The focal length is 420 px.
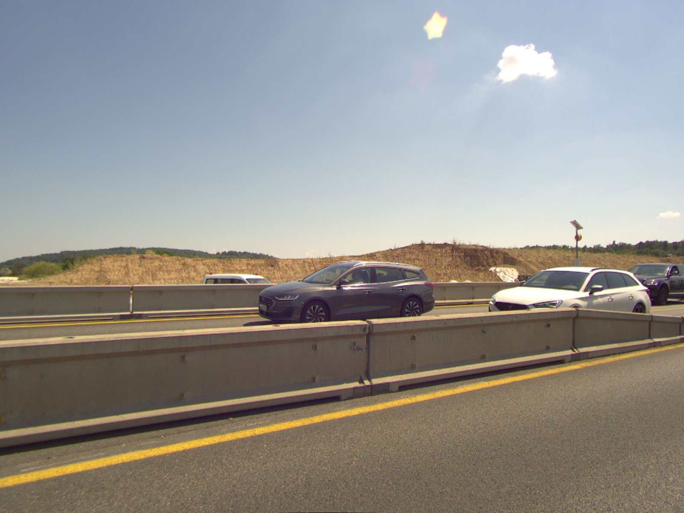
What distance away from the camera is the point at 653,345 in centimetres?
793

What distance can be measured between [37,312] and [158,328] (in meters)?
3.26

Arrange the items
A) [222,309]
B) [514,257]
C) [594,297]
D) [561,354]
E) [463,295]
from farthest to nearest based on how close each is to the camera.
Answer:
[514,257] > [463,295] > [222,309] > [594,297] > [561,354]

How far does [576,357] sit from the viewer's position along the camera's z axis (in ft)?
22.3

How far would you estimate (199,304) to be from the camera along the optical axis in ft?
36.2

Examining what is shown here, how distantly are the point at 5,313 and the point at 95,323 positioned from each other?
2.16 metres

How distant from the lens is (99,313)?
9.85 meters

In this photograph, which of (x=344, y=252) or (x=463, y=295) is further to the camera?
(x=344, y=252)

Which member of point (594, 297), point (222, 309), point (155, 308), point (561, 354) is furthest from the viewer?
point (222, 309)

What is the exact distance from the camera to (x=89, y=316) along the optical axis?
9948 mm

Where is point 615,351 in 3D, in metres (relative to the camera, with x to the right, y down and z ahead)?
(4.66, 1.56, 7.34)

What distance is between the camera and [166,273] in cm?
5097

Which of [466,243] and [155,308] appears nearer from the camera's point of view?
[155,308]

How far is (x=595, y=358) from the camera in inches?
266

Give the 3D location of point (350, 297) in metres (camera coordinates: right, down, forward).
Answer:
(0.18, 0.91, 9.70)

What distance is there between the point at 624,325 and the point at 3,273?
6141 cm

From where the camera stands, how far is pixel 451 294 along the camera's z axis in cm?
1569

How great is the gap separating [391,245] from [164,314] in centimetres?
5901

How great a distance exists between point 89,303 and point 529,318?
9480 millimetres

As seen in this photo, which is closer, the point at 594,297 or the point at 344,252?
the point at 594,297

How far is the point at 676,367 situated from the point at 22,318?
12550 mm

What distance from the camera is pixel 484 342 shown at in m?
5.90

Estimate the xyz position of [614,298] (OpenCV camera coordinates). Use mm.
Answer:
(6170, 908, 9761)
